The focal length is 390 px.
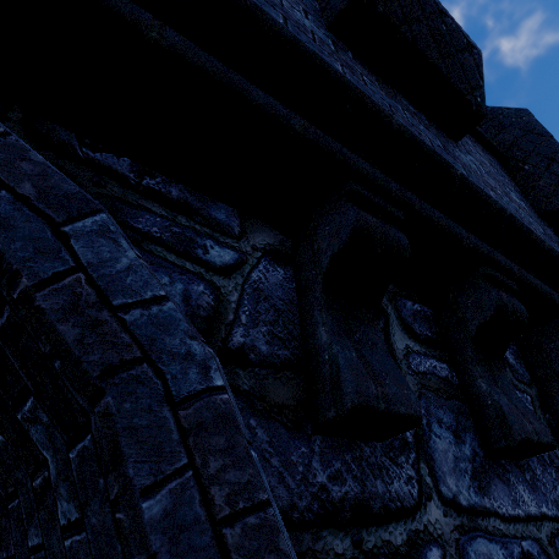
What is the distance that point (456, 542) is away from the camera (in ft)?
4.37

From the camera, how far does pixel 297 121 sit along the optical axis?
4.49 feet

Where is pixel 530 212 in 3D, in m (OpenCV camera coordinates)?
(2.28, -0.61, 3.35)

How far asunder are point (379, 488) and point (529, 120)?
4.88 m

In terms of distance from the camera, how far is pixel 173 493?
32.4 inches

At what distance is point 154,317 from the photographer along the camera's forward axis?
1.01m

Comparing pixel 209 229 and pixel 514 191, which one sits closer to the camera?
pixel 209 229

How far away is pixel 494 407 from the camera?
5.69 feet

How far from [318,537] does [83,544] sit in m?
0.55

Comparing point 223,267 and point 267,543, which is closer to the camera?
point 267,543

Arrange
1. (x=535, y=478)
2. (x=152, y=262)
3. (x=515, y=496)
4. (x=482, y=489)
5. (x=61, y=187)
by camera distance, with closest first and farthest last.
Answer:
(x=61, y=187) < (x=152, y=262) < (x=482, y=489) < (x=515, y=496) < (x=535, y=478)

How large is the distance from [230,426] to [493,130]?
4.84m

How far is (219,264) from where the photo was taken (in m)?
1.37

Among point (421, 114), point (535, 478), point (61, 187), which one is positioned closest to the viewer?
point (61, 187)

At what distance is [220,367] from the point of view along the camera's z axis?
107 centimetres

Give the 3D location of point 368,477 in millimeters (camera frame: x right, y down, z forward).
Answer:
(287, 623, 1256)

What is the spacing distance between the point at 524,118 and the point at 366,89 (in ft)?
11.9

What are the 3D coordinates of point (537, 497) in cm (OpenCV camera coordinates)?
(120, 101, 179)

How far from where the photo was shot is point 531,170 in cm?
390

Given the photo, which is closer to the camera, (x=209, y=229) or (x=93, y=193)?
(x=93, y=193)

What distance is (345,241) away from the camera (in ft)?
4.52

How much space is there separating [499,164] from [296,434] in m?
3.93

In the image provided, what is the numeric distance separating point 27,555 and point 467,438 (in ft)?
5.36
